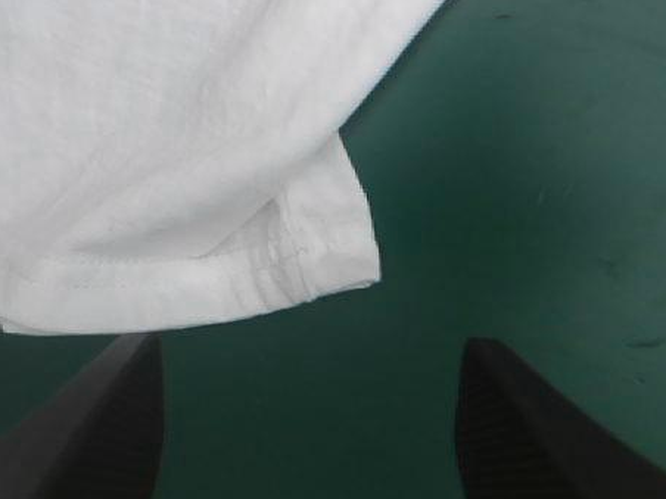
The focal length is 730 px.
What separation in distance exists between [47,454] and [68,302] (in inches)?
5.63

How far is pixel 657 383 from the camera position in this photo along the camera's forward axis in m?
0.196

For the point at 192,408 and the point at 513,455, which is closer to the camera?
the point at 513,455

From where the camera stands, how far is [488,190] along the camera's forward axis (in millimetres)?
194

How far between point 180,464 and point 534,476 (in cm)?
16.1

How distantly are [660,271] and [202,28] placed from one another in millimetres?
135

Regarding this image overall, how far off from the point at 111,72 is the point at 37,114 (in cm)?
2.6

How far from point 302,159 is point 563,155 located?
2.65 inches

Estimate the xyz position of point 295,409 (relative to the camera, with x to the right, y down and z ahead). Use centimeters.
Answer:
(-1.1, 4.7, 21.7)

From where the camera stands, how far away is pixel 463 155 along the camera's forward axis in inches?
7.60

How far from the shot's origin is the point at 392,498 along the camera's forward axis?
219 mm

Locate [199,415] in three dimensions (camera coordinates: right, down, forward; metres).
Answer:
(-0.041, 0.050, 0.224)

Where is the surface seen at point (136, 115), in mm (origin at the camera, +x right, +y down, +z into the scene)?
(-56, -38, 203)

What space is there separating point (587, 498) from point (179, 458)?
0.569 feet

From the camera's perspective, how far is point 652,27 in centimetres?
17.9

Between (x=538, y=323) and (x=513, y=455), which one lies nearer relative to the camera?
(x=513, y=455)

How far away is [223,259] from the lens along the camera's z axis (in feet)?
0.690

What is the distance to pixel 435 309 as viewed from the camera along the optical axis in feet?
0.664

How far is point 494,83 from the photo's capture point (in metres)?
0.188

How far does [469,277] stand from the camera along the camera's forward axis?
19.9cm

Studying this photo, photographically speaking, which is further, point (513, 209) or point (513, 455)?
point (513, 209)
